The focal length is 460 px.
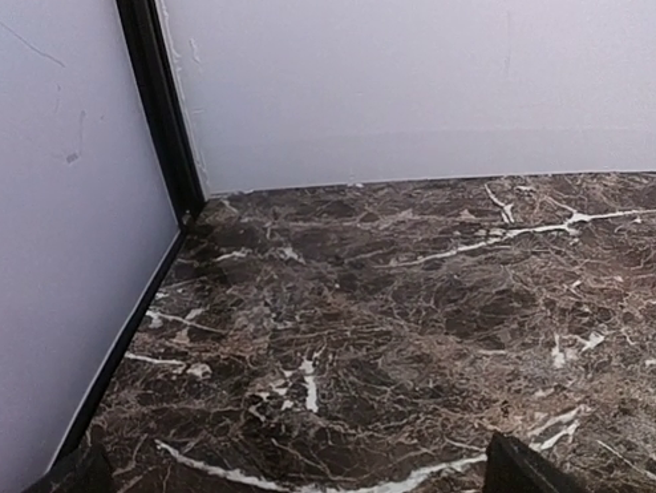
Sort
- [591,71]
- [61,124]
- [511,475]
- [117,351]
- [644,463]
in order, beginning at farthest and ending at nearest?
[591,71] > [117,351] > [61,124] > [644,463] > [511,475]

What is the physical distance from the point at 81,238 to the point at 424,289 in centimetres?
26.9

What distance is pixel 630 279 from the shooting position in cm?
29.0

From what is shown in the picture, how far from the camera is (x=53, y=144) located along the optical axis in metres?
0.296

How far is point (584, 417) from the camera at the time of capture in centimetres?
20.9

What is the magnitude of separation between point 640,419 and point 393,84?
1.184ft

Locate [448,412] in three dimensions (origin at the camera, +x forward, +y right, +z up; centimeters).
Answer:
(23.0, 6.6, -8.9)

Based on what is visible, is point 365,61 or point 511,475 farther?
point 365,61

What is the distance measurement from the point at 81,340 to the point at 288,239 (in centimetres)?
19.3

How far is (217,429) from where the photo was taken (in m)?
0.236

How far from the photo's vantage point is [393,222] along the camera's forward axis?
15.54 inches

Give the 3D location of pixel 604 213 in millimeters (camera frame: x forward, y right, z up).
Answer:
(365, 254, 28)

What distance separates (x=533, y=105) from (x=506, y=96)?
31mm

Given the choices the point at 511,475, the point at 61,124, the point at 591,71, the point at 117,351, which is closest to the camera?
the point at 511,475

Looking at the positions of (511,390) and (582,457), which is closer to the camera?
(582,457)

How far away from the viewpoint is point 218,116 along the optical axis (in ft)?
1.525

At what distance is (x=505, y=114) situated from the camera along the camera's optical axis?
1.431 feet

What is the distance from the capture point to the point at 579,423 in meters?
0.207

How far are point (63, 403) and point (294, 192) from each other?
299 millimetres

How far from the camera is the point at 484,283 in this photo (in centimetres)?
31.3

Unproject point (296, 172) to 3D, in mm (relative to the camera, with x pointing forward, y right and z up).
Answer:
(495, -34, 81)

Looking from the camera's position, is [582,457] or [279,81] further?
[279,81]

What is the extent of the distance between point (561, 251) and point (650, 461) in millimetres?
186
